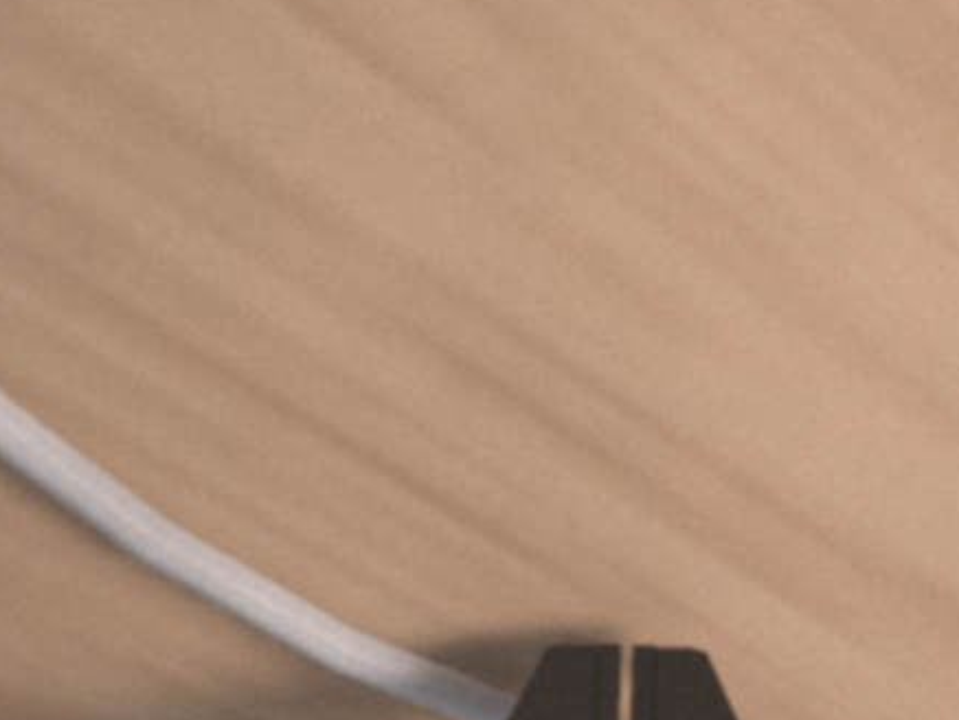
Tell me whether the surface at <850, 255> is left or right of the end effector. right
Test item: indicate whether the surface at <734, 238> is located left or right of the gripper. right
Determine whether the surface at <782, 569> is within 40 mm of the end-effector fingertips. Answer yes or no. yes
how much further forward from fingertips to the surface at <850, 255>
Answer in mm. 15 mm
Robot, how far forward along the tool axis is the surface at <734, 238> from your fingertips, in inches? 0.5 in
